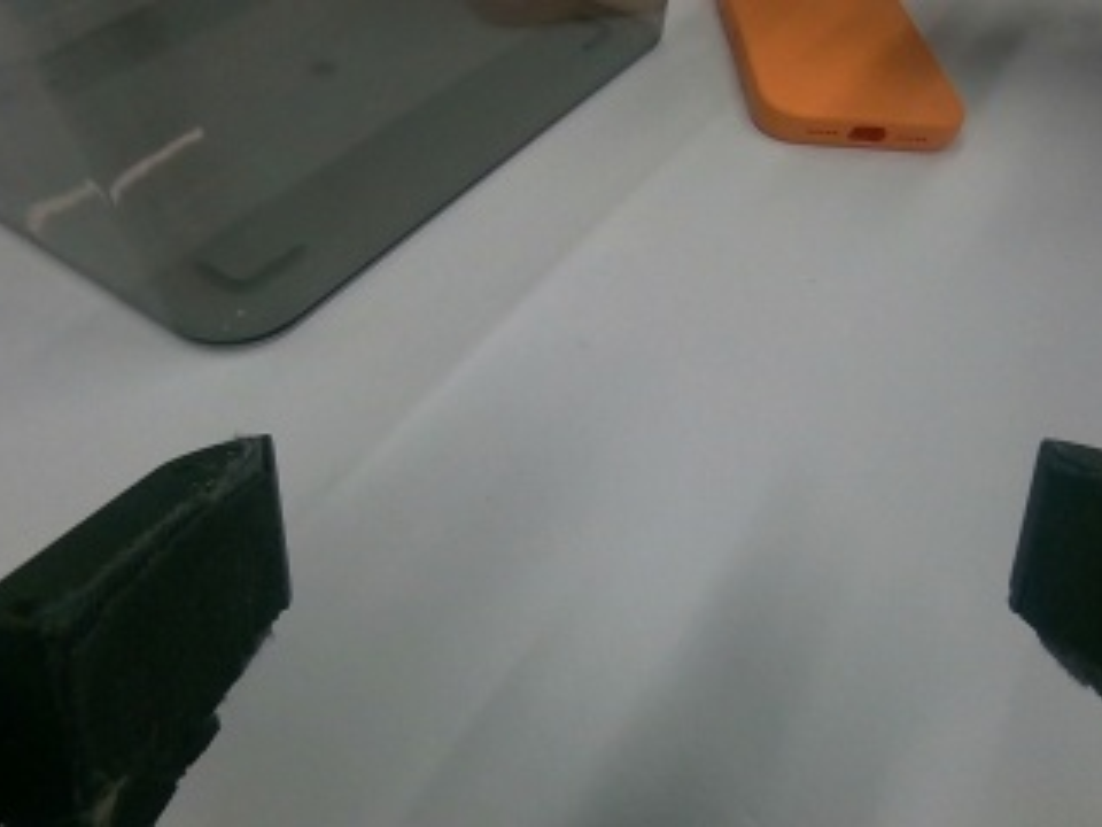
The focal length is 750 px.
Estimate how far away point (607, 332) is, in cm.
20.2
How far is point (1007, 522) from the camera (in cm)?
17.6
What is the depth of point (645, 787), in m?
0.14
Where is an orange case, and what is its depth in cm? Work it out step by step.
Pixel: (848, 84)
Edge pixels: (742, 75), (945, 75)
Span in pixels = 945 - 742 = 203 px
True span ≈ 7.8 cm
Depth = focal length × true span / span in pixels = 750 × 7.8 / 203 = 28.8 cm
